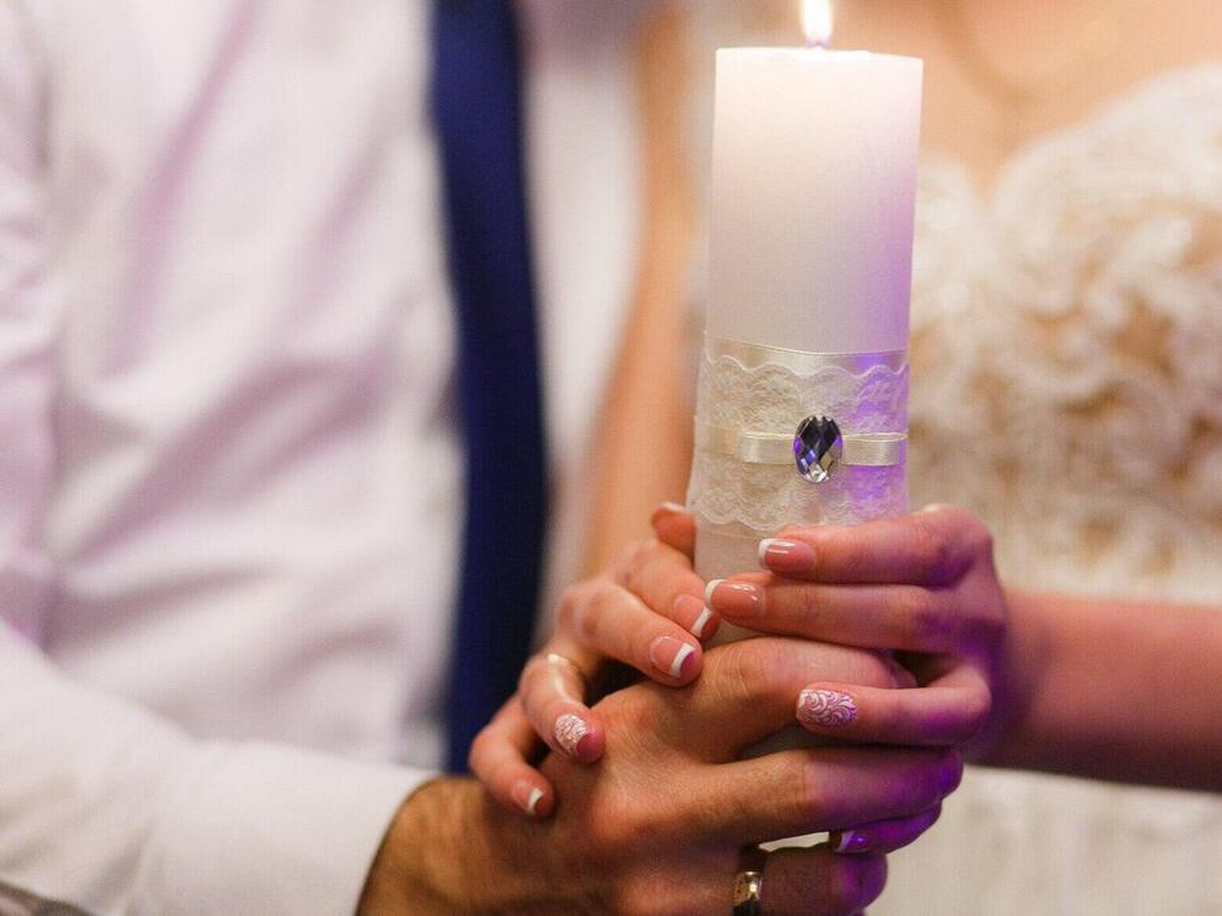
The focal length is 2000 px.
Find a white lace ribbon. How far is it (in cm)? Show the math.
Location: (767, 435)
Edge pixels: (697, 446), (907, 425)
Span in pixels = √((907 - 697)² + (446 - 425)²) = 211 px
Real span ≈ 6.0 cm
Depth = focal length × real span / span in pixels = 2000 × 6.0 / 211 = 56.9 cm
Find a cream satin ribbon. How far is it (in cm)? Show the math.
Location: (786, 441)
Edge pixels: (698, 418), (908, 437)
Span in pixels = √((908 - 698)² + (437 - 418)²) = 211 px
Real span ≈ 5.9 cm
Depth = focal length × real span / span in pixels = 2000 × 5.9 / 211 = 55.9 cm
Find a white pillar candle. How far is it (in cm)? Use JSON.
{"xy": [801, 267], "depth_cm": 54.7}
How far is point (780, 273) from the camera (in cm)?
54.9
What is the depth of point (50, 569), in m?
0.788
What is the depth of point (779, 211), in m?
0.546
